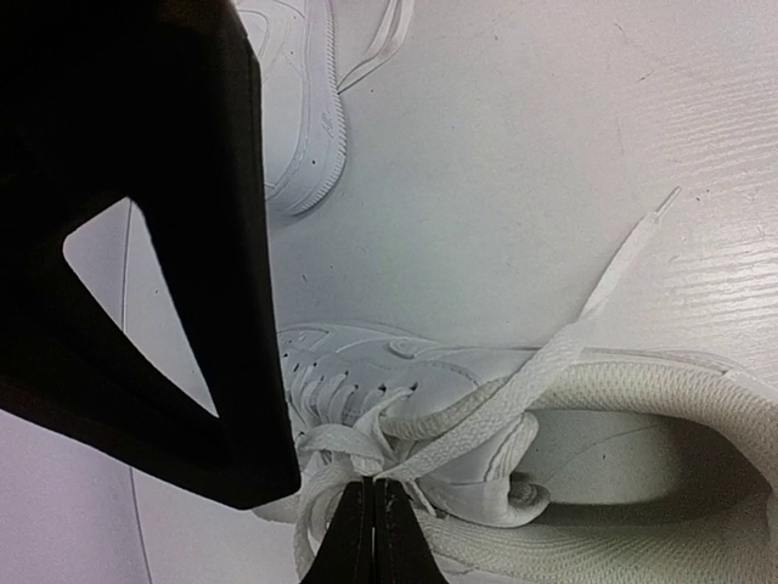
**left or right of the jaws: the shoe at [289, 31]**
left

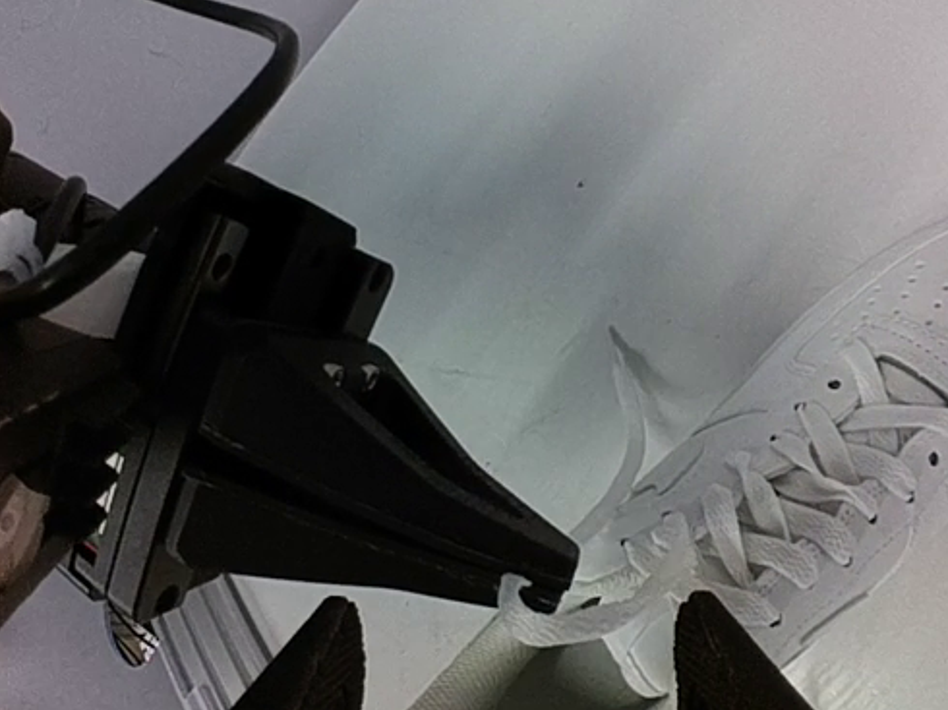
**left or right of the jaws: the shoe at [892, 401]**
right

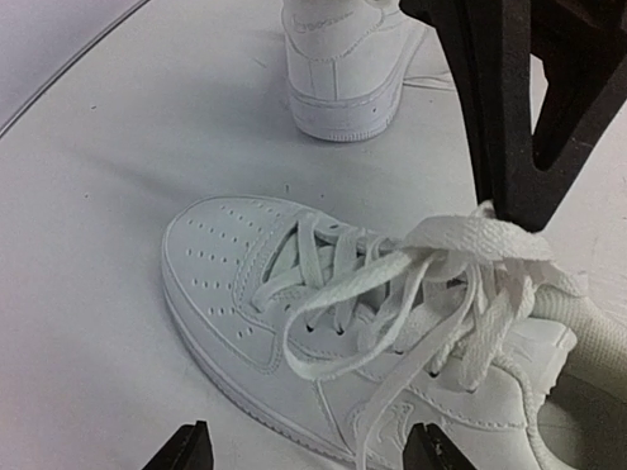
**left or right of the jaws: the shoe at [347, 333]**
right

